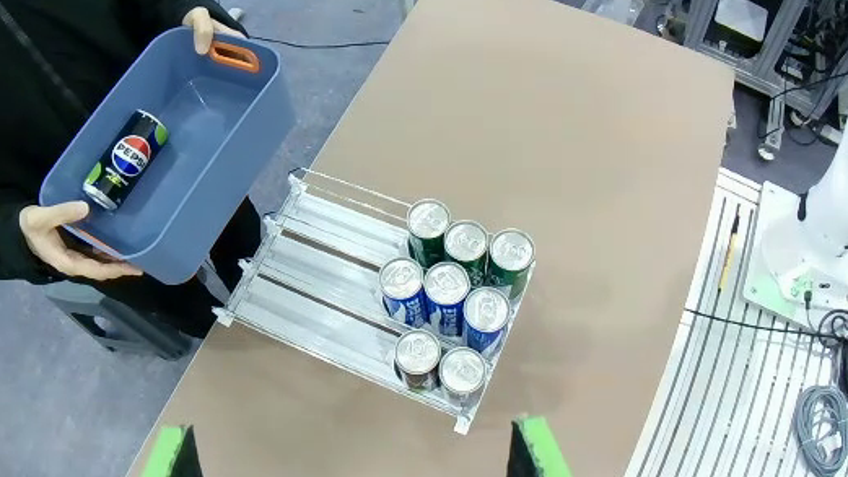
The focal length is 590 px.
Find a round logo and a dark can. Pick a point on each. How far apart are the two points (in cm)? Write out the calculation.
Round logo: at (131, 155), depth ≈ 63.8 cm
Dark can: at (415, 358), depth ≈ 63.5 cm
Offset in the image plane ≈ 39.9 cm
Depth offset = 63.8 − 63.5 = 0.3 cm
Distance = √(offset in the image plane² + depth offset²) = √(39.9² + 0.3²) = 39.9 cm
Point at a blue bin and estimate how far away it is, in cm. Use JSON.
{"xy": [225, 106], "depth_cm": 70.4}
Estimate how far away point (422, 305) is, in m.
0.69
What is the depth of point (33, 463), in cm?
168.1
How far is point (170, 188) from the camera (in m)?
0.67
